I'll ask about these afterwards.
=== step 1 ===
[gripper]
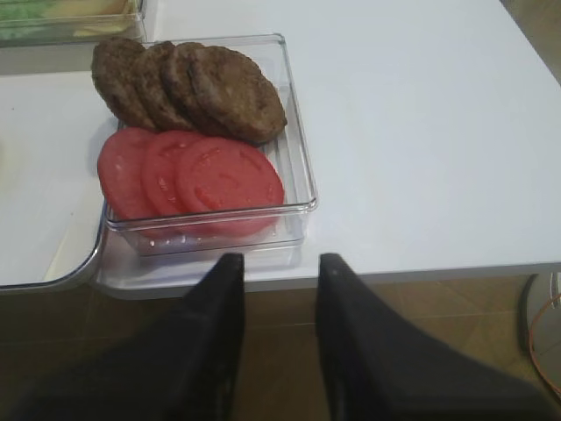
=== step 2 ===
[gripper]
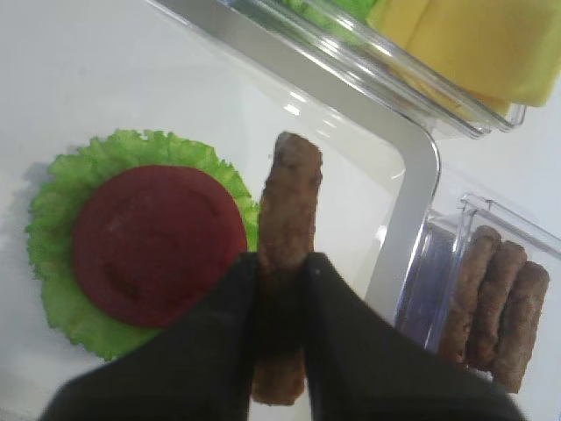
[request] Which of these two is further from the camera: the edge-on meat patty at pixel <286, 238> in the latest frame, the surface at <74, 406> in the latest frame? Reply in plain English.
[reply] The edge-on meat patty at pixel <286, 238> in the latest frame, I'd say.
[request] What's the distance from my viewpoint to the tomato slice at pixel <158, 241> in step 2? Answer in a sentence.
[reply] It's 207 millimetres away.
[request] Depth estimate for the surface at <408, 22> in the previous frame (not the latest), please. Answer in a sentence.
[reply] That's 479 millimetres.
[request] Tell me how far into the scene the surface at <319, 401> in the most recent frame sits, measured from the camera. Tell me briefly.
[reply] 84 millimetres from the camera.
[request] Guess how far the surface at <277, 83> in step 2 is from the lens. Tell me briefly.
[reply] Maybe 277 millimetres.
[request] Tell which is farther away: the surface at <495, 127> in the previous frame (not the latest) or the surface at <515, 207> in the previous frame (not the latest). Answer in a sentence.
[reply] I think the surface at <495, 127> in the previous frame (not the latest).
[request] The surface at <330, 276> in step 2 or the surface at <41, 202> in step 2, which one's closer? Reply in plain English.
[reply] The surface at <330, 276> in step 2, by the look of it.
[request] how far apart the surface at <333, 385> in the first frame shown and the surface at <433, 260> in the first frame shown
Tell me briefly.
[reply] Best guess: 228 millimetres.
